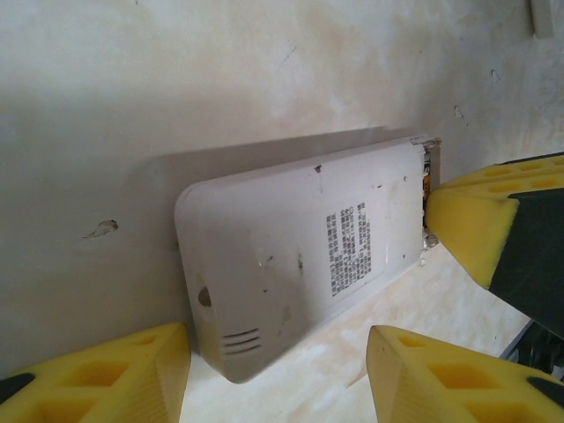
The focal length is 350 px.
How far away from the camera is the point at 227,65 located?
0.307 feet

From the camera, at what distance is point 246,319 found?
0.08 m

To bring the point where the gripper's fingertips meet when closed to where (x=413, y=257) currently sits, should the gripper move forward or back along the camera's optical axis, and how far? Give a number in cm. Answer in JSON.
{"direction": "forward", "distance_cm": 4.2}

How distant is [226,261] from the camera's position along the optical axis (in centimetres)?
8.0

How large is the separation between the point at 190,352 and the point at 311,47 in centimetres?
9.9

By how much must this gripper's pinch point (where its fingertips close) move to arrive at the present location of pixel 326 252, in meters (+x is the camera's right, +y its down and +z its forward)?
(0.014, -0.023, 0.005)

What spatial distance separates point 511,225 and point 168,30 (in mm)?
119

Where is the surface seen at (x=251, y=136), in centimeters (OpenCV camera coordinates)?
(-0.7, -2.3, 10.1)

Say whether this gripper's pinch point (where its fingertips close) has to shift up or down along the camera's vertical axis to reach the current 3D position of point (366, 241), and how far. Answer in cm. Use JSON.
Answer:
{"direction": "up", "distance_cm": 2.6}

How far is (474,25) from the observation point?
0.18 meters

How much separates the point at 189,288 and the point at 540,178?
0.13 meters

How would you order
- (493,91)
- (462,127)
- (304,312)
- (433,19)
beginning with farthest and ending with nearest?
(493,91)
(462,127)
(433,19)
(304,312)

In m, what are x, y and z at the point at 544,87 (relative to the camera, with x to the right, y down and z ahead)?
(0.210, -0.100, 0.269)

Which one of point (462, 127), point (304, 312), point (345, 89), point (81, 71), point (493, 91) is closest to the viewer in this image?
point (81, 71)

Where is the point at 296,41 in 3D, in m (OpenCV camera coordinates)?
(0.006, -0.054, 0.107)

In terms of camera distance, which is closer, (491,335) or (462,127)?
(462,127)

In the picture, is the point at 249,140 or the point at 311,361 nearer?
the point at 249,140

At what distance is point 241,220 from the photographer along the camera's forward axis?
8.1cm

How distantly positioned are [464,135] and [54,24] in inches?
7.59

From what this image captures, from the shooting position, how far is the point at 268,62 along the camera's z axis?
0.333 ft

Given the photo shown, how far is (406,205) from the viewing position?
126 millimetres

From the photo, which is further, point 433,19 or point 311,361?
point 433,19

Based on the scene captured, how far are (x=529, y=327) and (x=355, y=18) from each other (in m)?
0.35

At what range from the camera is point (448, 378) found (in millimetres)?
72

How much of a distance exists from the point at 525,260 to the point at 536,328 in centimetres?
28.8

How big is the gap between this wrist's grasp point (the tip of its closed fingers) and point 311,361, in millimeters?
45

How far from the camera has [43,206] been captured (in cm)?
7.1
